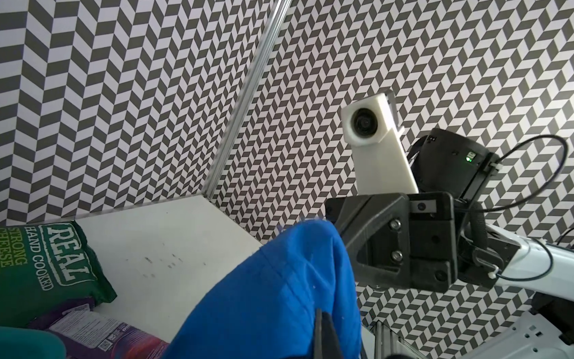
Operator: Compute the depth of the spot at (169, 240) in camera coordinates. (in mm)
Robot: The depth is 579 millimetres.
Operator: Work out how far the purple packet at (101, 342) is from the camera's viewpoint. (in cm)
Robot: Roughly 30.8 centimetres.
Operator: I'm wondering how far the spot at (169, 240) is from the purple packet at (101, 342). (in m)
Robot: My estimate is 0.281 metres.
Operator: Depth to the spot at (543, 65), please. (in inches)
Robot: Maybe 20.3 inches.
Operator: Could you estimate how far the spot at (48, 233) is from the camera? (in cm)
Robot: That's 41.1 centimetres.
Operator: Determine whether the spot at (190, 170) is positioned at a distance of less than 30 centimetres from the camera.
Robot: No
